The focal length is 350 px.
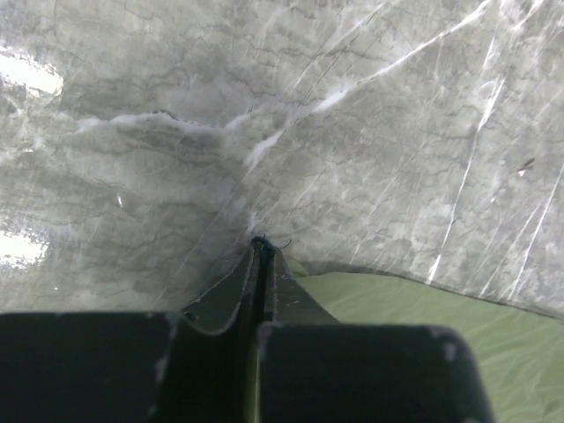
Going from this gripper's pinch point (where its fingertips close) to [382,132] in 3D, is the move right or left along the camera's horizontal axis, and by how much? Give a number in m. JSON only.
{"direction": "right", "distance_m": 0.057}

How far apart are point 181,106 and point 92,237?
6.1cm

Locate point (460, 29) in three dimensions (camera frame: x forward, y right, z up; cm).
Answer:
(17.6, 9.3, 9.5)

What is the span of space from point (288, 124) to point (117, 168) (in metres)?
0.072

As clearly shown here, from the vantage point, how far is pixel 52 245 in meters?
0.126

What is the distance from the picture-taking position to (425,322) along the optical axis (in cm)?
22.9

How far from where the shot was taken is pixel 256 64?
0.454 ft

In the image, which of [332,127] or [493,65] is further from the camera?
[493,65]

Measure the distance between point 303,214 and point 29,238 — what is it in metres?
0.111

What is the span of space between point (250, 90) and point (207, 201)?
0.161ft

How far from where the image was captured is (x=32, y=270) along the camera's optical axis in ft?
0.411

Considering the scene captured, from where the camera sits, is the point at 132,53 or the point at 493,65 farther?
the point at 493,65

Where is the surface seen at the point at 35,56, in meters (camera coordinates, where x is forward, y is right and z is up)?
(0.109, -0.078, 0.050)

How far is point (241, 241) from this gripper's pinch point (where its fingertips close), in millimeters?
15

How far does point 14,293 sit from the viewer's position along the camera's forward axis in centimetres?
12.5

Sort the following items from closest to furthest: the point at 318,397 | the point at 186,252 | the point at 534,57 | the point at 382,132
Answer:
the point at 318,397, the point at 186,252, the point at 382,132, the point at 534,57

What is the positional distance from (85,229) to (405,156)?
0.155 metres

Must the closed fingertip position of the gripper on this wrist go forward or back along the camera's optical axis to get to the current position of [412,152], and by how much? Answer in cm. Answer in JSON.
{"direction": "forward", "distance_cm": 3.6}

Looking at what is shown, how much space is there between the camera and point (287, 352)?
32 mm

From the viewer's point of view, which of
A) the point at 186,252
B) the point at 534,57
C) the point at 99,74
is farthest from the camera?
the point at 534,57

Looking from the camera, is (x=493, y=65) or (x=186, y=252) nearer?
(x=186, y=252)

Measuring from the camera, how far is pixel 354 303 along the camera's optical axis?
198 millimetres

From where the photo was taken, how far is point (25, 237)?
122 mm

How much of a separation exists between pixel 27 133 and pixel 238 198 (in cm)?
7.8

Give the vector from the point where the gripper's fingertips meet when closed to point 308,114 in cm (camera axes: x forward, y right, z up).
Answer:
(0.5, 1.8, 6.2)

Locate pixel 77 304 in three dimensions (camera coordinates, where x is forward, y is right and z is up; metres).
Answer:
(0.135, -0.080, -0.036)

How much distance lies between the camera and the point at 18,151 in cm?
11.4
